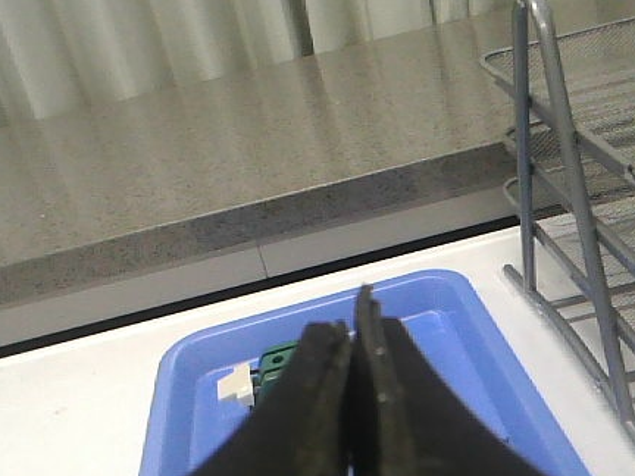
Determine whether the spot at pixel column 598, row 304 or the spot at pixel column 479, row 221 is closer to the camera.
The spot at pixel column 598, row 304.
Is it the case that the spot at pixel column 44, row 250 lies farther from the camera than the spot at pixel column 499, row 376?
Yes.
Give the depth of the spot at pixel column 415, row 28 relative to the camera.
123.8 cm.
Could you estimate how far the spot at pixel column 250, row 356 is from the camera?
62.1 cm.
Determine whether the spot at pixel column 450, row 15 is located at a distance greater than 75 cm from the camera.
Yes.
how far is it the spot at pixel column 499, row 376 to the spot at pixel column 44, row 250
45.2 cm.
